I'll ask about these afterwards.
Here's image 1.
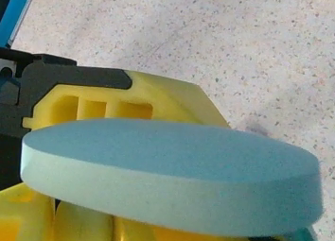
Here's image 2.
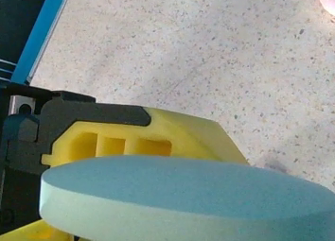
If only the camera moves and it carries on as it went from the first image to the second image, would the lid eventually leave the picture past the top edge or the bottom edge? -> the bottom edge
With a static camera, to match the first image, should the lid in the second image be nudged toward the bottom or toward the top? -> toward the top
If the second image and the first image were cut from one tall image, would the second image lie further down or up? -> up
